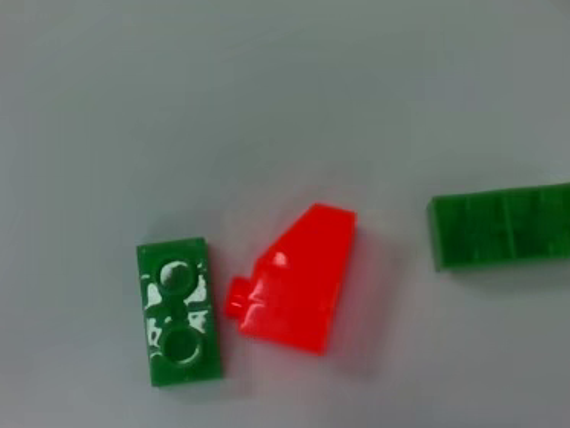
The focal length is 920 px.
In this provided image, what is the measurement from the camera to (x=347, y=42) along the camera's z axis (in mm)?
228

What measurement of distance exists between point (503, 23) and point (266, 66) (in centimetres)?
5.9

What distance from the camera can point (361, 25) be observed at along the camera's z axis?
22.8 centimetres

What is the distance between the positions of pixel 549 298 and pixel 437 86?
56 mm

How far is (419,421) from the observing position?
21.3 cm

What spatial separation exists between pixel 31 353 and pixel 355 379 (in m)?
0.075

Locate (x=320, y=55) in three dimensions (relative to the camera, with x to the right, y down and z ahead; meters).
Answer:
(0.009, -0.039, 0.227)

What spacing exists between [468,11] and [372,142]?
4.1cm

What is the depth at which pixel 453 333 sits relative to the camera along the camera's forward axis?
216mm

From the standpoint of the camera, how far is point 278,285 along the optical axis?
7.95 inches

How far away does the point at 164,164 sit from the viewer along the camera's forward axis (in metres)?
0.221

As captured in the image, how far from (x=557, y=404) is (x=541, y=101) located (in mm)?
71

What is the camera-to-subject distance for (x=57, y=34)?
0.226 meters

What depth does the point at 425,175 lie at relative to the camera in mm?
222

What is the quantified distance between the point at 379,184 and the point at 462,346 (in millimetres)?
42

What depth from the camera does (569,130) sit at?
8.86 inches

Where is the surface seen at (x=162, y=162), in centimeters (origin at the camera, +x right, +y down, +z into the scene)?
(-2.9, -1.2, 22.1)

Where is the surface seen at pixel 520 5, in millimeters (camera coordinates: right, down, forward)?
(57, -51, 230)
